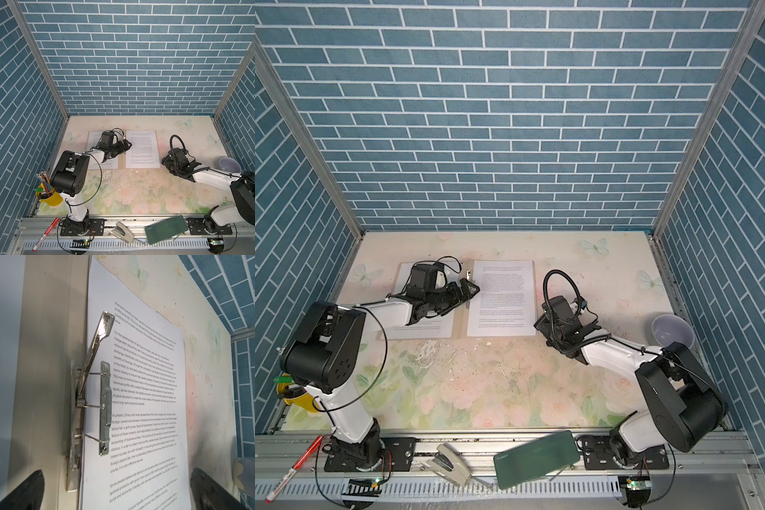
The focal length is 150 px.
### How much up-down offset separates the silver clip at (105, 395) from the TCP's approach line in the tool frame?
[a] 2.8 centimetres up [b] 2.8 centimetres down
[a] 2.8 centimetres up

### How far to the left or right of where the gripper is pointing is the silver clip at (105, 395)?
0.8 centimetres left

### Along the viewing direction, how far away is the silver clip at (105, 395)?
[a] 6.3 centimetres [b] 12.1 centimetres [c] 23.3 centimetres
[b] 12.1 centimetres

